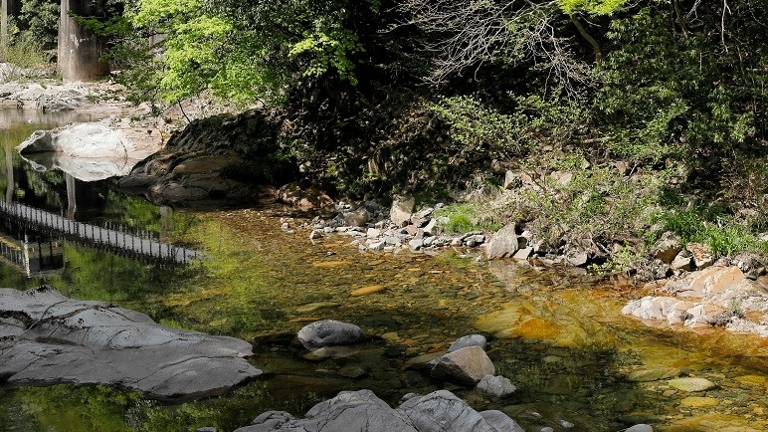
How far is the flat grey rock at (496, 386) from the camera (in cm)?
856.2
